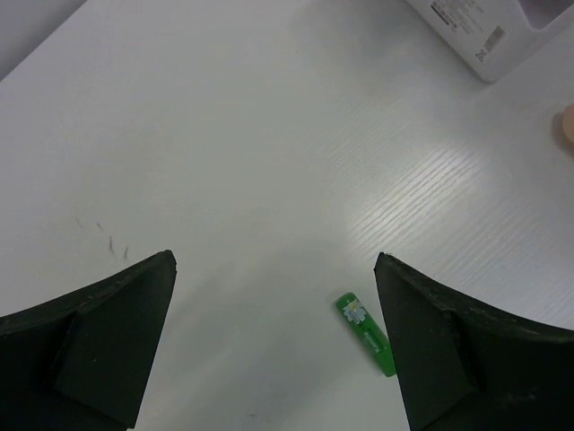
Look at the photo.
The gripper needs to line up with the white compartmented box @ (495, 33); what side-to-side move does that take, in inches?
Just about 6 inches right.
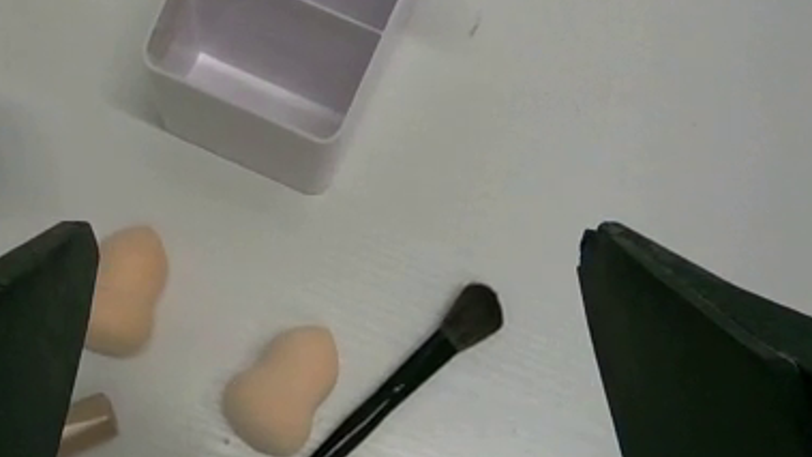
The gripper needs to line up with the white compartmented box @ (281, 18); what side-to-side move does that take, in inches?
Just about 1 inch left.
